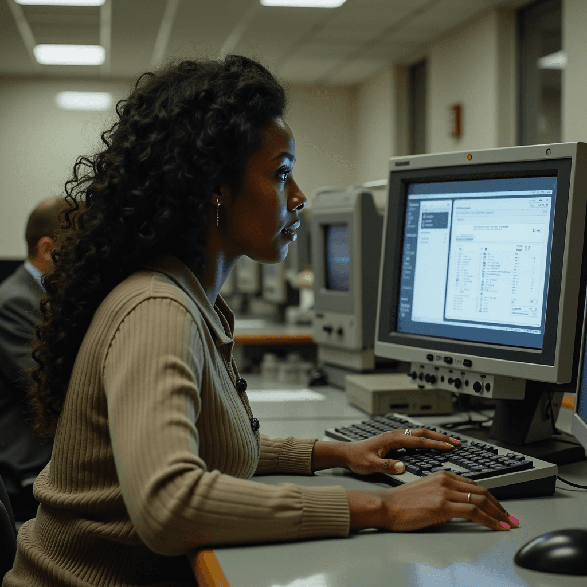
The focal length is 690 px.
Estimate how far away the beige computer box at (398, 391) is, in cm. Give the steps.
Edge pixels: (346, 394), (451, 394)
Physical size ≈ 24.2 cm
Size in the image = 451 − 346 = 105 px
Distance = focal length × physical size / size in the image = 690 × 24.2 / 105 = 159.0 cm
